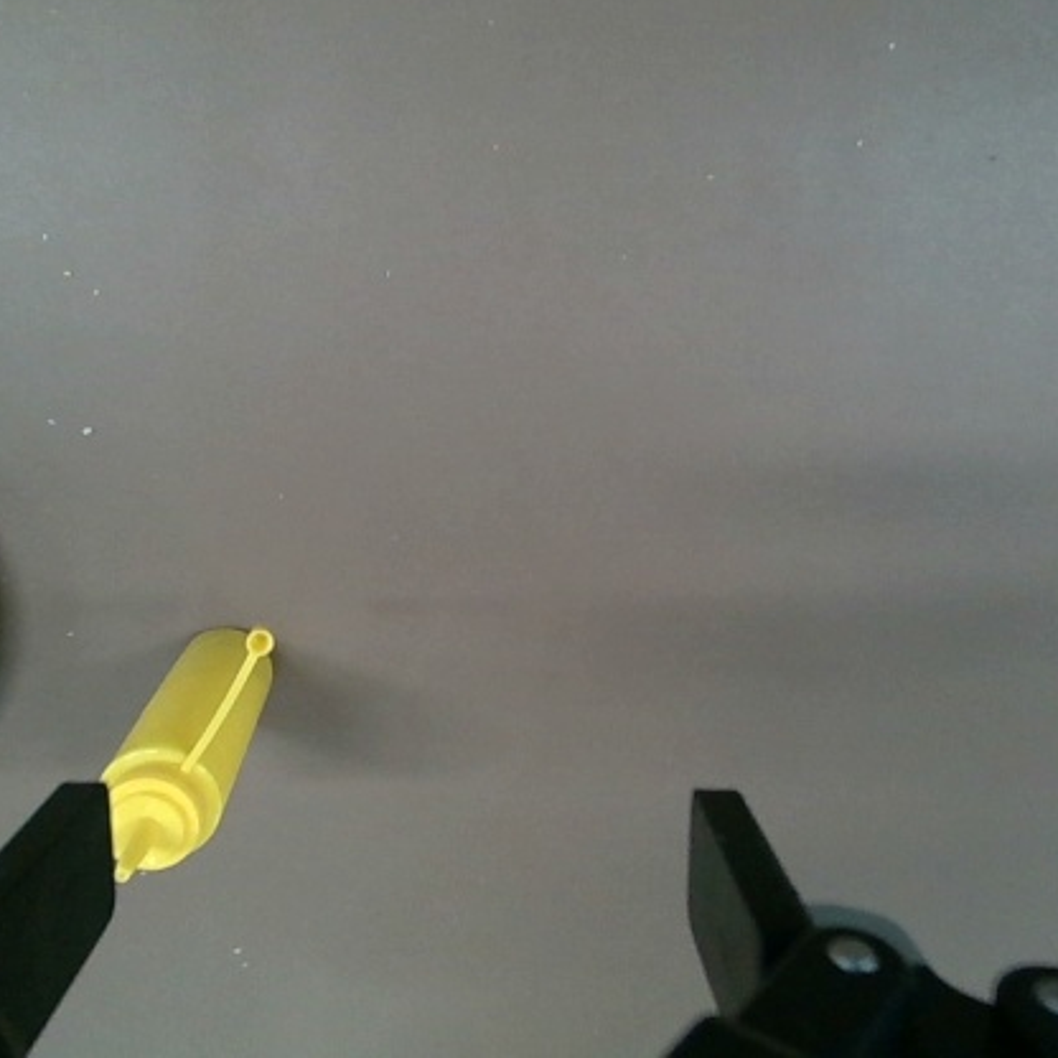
From this vantage point, how far off is the yellow squeeze bottle located at 174,771?
About 36.6 centimeters from the camera.
Quick check: width of the yellow squeeze bottle located at 174,771?
It measures about 4.4 centimeters.
